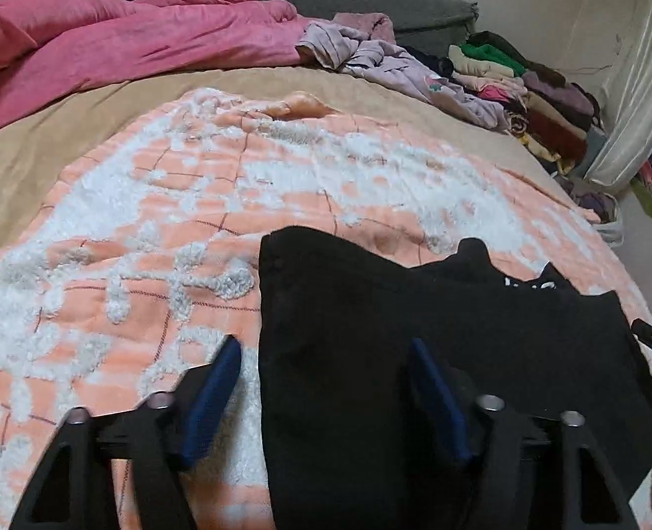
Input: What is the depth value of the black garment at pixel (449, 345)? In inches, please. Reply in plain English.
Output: The z-distance from the camera to the black garment at pixel (449, 345) is 6.1 inches.
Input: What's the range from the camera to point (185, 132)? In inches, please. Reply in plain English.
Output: Point (185, 132) is at a depth of 10.7 inches.
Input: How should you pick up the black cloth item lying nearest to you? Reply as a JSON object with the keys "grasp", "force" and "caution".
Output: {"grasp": "pinch a free edge or corner of the fabric between the fingers", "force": "gentle but firm enough that the cloth does not slip", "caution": "avoid grabbing the bedding underneath along with it"}
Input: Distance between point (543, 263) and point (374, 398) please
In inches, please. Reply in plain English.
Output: Point (543, 263) and point (374, 398) sit about 12.1 inches from each other.
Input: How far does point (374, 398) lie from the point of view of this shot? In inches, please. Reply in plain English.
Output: The depth of point (374, 398) is 4.8 inches.
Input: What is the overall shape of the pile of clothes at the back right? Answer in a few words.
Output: An uneven, layered stack
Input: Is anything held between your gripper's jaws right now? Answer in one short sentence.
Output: No, the jaws are open and not gripping anything.
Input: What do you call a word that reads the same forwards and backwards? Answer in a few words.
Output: A palindrome
